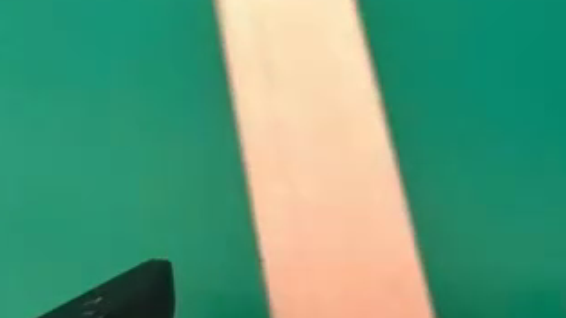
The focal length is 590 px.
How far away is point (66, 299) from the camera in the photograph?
0.13 metres

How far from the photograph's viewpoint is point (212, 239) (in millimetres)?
130

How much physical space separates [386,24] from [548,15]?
0.131ft

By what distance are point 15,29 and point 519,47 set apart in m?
0.13

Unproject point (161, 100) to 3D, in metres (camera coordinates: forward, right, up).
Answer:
(0.143, -0.029, 0.014)

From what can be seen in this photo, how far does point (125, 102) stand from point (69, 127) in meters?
0.01

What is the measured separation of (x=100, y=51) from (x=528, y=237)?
0.364ft

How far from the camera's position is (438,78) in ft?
0.45

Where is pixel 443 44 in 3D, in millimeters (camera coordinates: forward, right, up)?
(141, 39, 28)

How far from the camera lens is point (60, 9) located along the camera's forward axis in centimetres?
15.5

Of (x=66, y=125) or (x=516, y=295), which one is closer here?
(x=516, y=295)

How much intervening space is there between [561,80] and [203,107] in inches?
3.34

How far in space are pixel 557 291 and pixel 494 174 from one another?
2.9cm

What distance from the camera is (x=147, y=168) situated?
13.8cm

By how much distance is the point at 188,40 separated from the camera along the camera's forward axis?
0.487 ft

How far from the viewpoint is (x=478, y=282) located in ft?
0.40

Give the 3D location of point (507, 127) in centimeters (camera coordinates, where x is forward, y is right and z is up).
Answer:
(13.3, 5.2, 0.7)

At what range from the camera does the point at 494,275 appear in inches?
4.78

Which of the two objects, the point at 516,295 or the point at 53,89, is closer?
the point at 516,295

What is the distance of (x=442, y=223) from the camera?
0.414 ft
